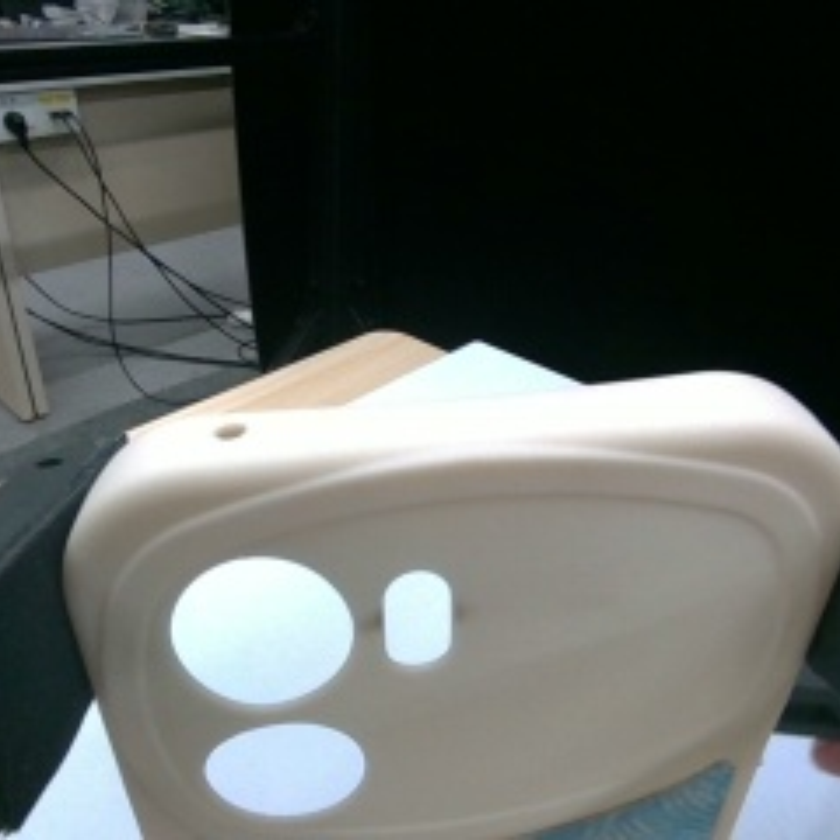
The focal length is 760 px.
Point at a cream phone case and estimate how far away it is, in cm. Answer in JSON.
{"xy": [376, 621], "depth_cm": 8.2}
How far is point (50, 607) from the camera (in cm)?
7.6
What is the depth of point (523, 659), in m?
0.09
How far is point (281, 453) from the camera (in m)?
0.08
